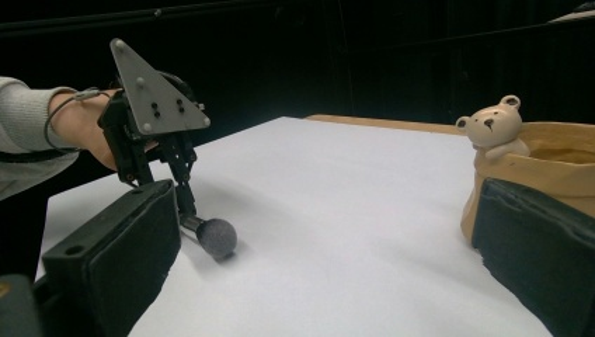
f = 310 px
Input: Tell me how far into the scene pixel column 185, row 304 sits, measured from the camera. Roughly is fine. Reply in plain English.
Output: From the lens, pixel column 185, row 304 is about 0.2 m away.
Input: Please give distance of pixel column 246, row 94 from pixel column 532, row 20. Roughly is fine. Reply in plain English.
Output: The segment joining pixel column 246, row 94 and pixel column 532, row 20 has a length of 1.5 m.
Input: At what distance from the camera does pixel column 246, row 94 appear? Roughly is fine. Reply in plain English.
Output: Measured from the camera, pixel column 246, row 94 is 1.4 m away.
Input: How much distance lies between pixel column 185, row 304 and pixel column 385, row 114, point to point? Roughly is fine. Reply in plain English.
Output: Pixel column 385, row 114 lies at a distance from pixel column 185, row 304 of about 1.6 m.
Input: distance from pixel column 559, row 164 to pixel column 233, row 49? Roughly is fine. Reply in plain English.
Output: The straight-line distance between pixel column 559, row 164 and pixel column 233, row 49 is 1.3 m.
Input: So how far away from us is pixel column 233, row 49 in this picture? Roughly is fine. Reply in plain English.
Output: The camera sees pixel column 233, row 49 at a depth of 1.3 m.
